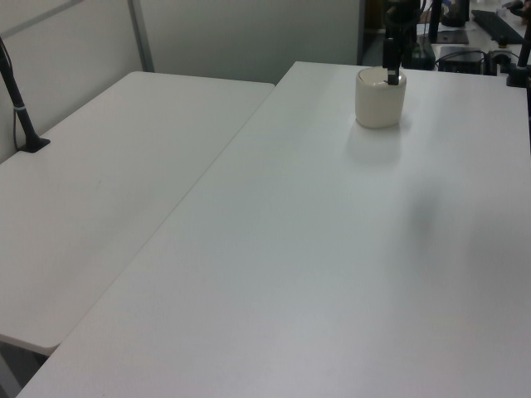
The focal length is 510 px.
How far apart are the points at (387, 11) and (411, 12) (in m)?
0.05
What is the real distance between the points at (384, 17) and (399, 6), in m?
0.04
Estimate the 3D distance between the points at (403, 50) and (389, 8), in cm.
8.8
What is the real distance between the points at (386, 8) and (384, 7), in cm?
0.5
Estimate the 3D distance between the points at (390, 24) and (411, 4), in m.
0.05
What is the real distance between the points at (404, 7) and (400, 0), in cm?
1.6
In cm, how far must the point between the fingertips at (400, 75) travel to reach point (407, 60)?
4.6
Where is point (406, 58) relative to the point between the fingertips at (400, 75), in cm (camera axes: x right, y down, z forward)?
1.7, -4.1, 1.8
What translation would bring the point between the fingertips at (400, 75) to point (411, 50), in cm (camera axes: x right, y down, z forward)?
2.4, -5.3, 0.4
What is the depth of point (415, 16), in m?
0.98
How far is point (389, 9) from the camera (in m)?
0.98
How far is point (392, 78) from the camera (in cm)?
103.8
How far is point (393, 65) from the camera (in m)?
1.00
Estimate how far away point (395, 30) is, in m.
0.99
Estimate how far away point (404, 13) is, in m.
0.97
